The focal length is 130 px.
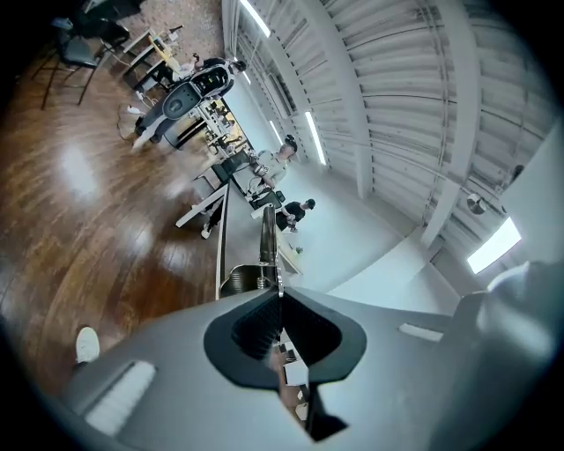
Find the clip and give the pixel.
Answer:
(266,251)

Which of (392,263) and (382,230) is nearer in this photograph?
(392,263)

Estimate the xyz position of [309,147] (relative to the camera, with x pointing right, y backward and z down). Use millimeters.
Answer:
(1102, -4646, -2857)

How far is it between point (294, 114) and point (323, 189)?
283.3 cm

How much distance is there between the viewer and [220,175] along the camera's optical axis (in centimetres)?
204.8

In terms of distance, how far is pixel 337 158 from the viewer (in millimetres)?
3433

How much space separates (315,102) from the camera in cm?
262.5

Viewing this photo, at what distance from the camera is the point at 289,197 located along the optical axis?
14.304 feet

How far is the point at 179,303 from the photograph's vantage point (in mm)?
825

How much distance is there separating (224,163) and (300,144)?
13.300ft

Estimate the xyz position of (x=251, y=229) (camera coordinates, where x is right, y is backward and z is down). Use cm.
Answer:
(-21.8, -98.2, 5.3)

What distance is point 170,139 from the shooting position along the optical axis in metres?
1.77

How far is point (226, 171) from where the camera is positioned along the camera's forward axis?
2220 millimetres

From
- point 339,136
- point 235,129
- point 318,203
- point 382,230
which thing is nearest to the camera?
point 382,230

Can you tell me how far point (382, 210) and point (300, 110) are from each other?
3.24m

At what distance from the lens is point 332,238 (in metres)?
2.70

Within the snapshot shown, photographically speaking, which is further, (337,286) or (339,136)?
(339,136)

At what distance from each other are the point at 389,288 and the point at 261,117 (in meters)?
6.66
